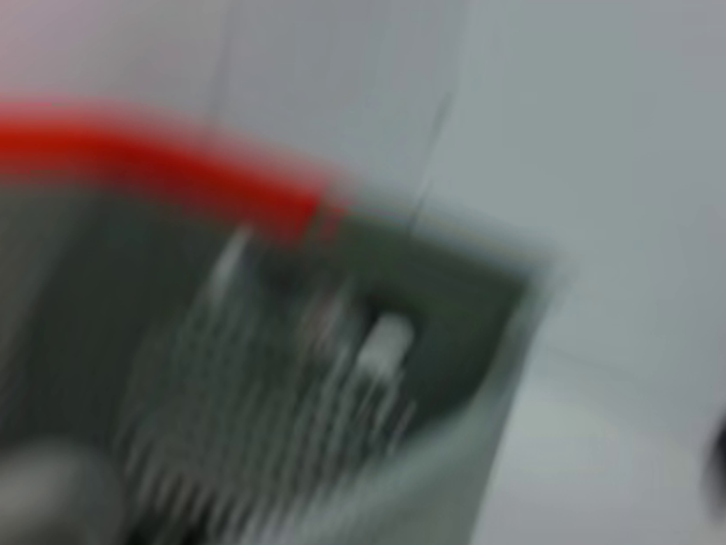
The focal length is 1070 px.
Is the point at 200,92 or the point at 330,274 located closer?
the point at 330,274

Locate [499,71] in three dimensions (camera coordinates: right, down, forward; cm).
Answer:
(12.6, -18.5, 99.0)

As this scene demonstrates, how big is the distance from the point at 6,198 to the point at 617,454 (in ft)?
1.822

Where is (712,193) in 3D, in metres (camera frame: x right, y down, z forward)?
(0.299, -0.068, 0.914)

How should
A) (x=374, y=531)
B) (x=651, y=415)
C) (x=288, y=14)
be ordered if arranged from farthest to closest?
(x=651, y=415), (x=288, y=14), (x=374, y=531)

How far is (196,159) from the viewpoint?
0.513m

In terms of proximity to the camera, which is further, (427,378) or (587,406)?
(587,406)

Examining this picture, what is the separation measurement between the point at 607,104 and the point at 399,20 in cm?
21.0

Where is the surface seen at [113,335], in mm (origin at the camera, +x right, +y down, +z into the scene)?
(-121, 31, 528)

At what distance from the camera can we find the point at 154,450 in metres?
0.528

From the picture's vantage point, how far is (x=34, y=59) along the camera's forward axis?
530 millimetres

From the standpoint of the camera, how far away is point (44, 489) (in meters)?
0.175

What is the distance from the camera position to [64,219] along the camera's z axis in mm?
509

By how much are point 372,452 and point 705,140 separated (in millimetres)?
556

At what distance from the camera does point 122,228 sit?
519 millimetres

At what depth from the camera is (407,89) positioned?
0.925 metres

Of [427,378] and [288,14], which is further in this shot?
[288,14]

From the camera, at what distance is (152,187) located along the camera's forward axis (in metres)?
0.517

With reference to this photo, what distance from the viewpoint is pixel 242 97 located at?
2.285ft

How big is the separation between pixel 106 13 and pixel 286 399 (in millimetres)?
224

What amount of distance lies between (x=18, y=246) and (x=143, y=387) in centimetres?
9.0

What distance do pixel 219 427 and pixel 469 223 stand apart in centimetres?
54.8

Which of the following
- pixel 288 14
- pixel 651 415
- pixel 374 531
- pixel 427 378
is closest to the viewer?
pixel 374 531
